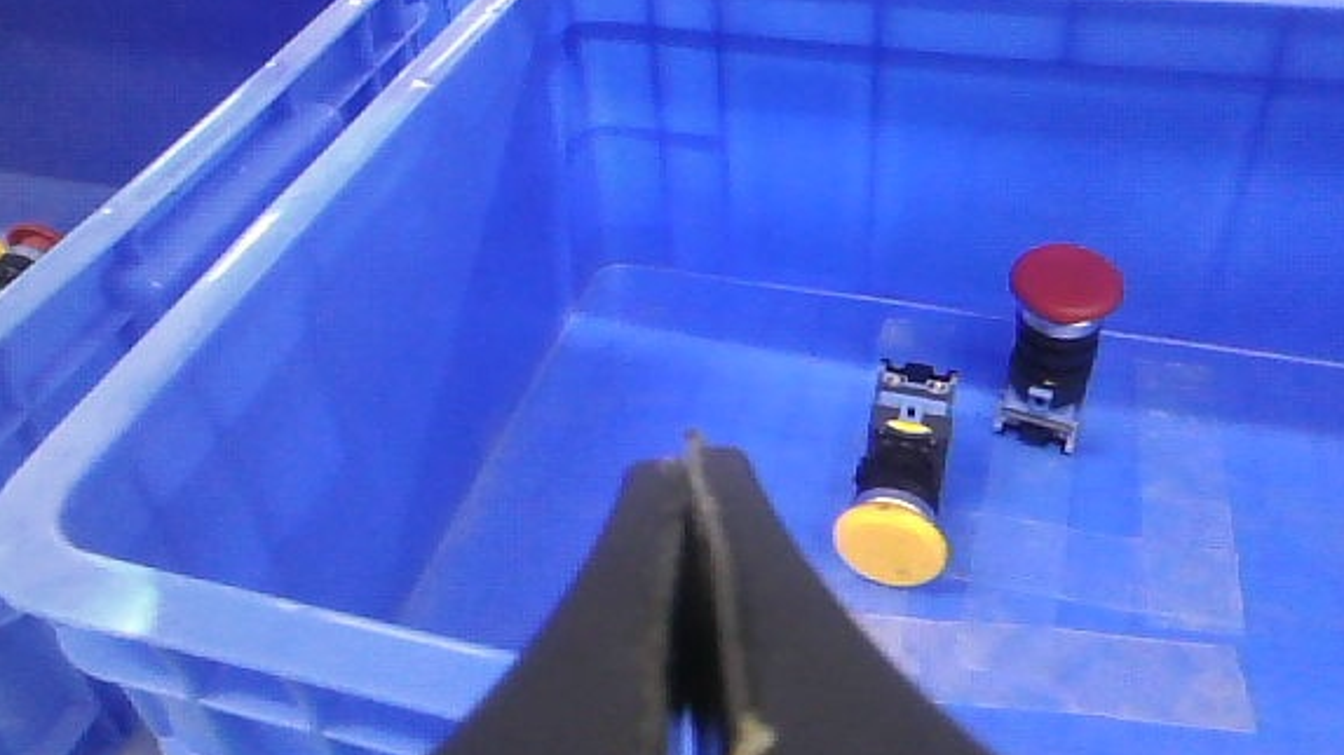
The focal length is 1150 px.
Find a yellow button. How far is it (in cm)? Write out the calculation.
Position in the image: (890, 540)
Edges: (836, 542), (946, 542)
Size in pixels = 946 - 836 = 110 px
Real size ≈ 3.8 cm
Distance = focal length * real size / size in pixels = 1150 * 3.8 / 110 = 39.7 cm
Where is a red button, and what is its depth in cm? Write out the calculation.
Position in the image: (1066, 282)
Edges: (1012, 283), (1122, 283)
Size in pixels = 1122 - 1012 = 110 px
Real size ≈ 3.8 cm
Distance = focal length * real size / size in pixels = 1150 * 3.8 / 110 = 39.7 cm
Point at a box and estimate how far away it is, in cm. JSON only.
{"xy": [134, 71], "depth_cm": 57.2}
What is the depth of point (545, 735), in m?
0.069
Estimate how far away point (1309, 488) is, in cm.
42.6
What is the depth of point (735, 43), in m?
0.462
